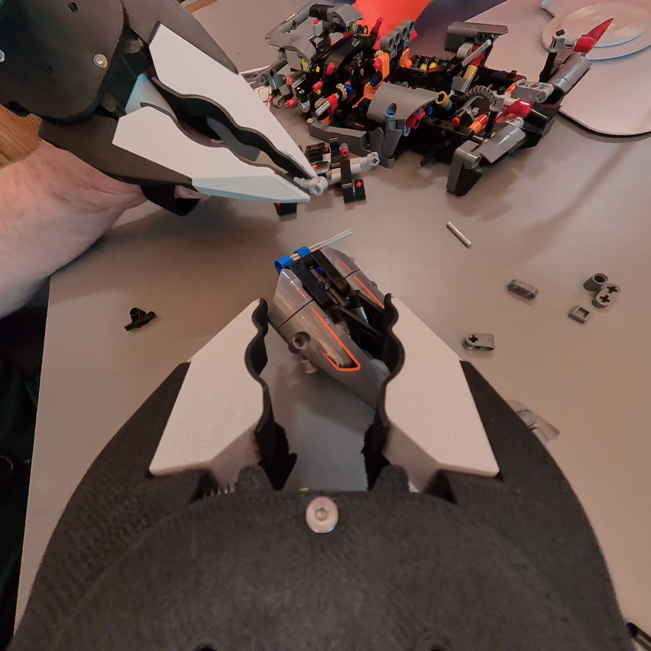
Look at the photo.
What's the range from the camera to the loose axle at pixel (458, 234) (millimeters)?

187

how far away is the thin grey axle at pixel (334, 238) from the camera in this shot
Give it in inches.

8.3

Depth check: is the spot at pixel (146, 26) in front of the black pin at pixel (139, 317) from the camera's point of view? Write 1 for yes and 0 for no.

1

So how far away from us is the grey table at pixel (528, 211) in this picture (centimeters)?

18.7

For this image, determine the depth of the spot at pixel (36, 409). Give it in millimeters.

214

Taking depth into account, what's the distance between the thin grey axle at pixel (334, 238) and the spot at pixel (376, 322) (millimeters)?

92

